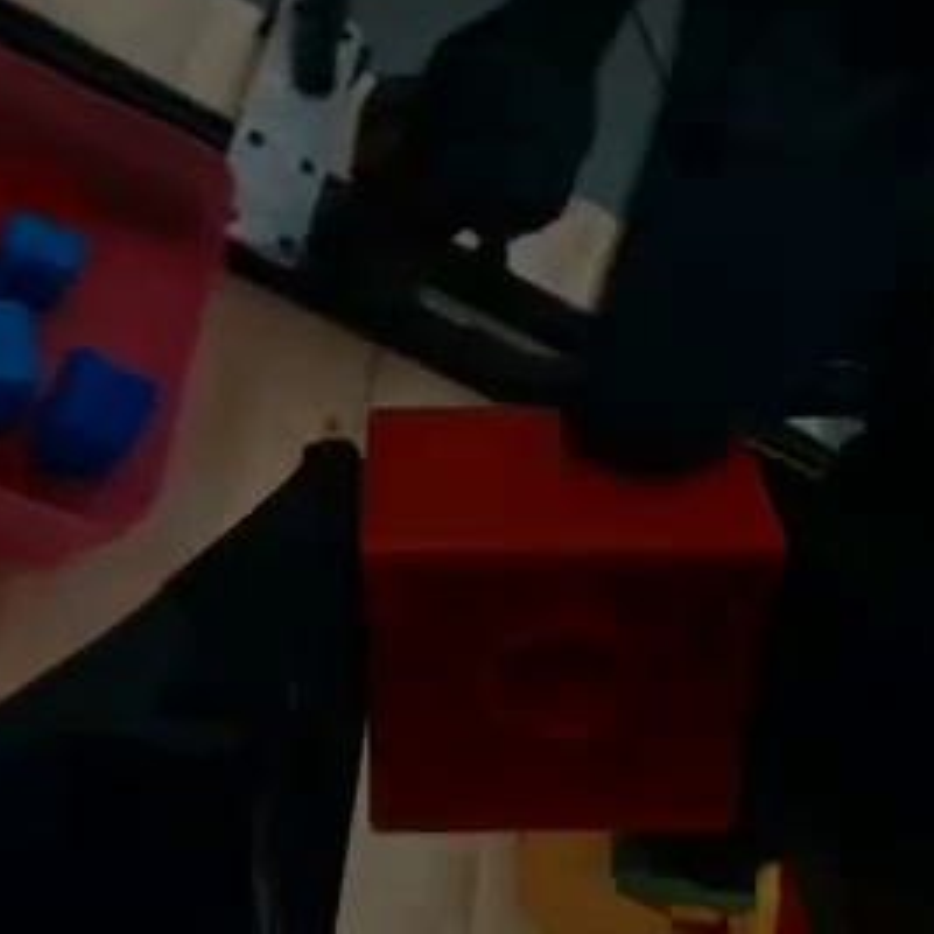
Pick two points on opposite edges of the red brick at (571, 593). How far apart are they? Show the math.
Real size ≈ 3.2 cm
Edge pixels: (571, 456), (571, 830)
Size in pixels = 830 - 456 = 374 px
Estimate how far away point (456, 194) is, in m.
0.498
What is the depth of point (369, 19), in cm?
209.6
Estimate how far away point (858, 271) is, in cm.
9.8
